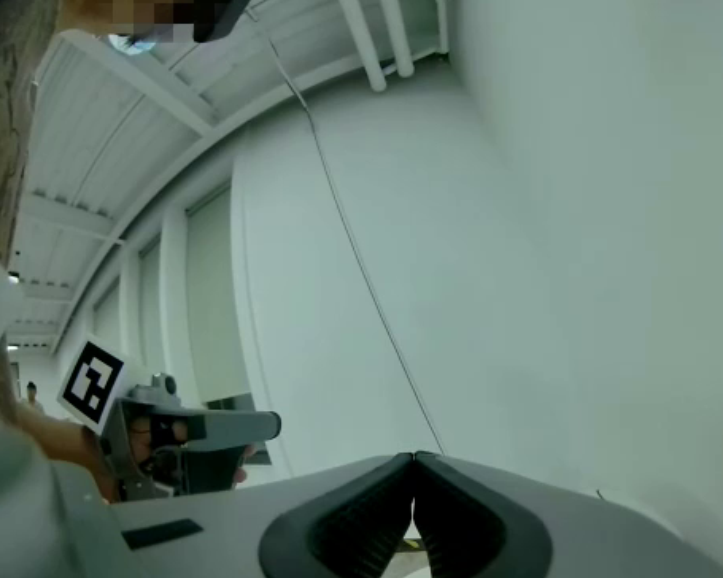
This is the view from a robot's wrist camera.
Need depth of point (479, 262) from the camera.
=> Looks like 97.1 centimetres.
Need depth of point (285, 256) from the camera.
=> Looks like 136.1 centimetres.
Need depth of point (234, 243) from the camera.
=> Looks like 155.4 centimetres.
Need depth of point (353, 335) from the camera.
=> Looks like 110.7 centimetres.
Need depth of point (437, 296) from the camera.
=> Looks like 100.4 centimetres.
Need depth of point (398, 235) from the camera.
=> Looks like 113.9 centimetres.
